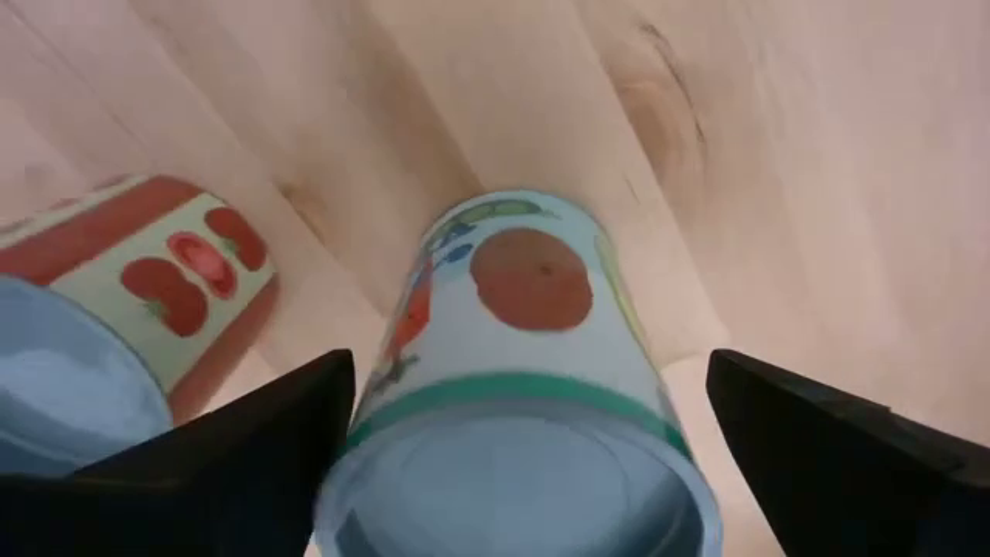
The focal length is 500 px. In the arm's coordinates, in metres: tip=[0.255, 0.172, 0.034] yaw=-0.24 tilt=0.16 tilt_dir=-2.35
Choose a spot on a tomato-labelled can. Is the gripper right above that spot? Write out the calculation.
Tomato-labelled can: at (526, 356)
Spot straight below the gripper: (539, 264)
Gap right in the image ~ -0.003 m
Gap up in the image ~ 0.020 m, ignoring height (the point only appears below the landing spot because of the viewpoint)
Image right, in the arm's axes = (cos(yaw), sin(yaw)) = (cos(-0.24), sin(-0.24)) = (0.971, -0.238)
Image up, in the arm's axes = (-sin(yaw), cos(yaw)) = (0.238, 0.971)
Move = gap right * image right + gap up * image up = -0.003 * (0.971, -0.238) + 0.020 * (0.238, 0.971) = (0.002, 0.020) m
Goal = tip + move = (0.255, 0.172) + (0.002, 0.020) = (0.257, 0.192) m
Length of the move = sqrt(0.002**2 + 0.020**2) = 0.02010 m
Lined up (within 0.02 m)? 0.02010 >= 0.02, so no
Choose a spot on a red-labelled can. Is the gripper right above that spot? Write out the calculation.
Red-labelled can: at (126, 294)
Spot straight below the gripper: (539, 264)
Gap right in the image ~ -0.086 m
Gap up in the image ~ 0.017 m, ignoring height (the point only appears below the landing spot because of the viewpoint)
Image right, in the arm's axes = (cos(yaw), sin(yaw)) = (cos(-0.24), sin(-0.24)) = (0.971, -0.238)
Image up, in the arm's axes = (-sin(yaw), cos(yaw)) = (0.238, 0.971)
Move = gap right * image right + gap up * image up = -0.086 * (0.971, -0.238) + 0.017 * (0.238, 0.971) = (-0.079, 0.037) m
Goal = tip + move = (0.255, 0.172) + (-0.079, 0.037) = (0.176, 0.209) m
Length of the move = sqrt((-0.079)**2 + 0.037**2) = 0.087 m
Lined up (within 0.02 m)? 0.087 >= 0.02, so no
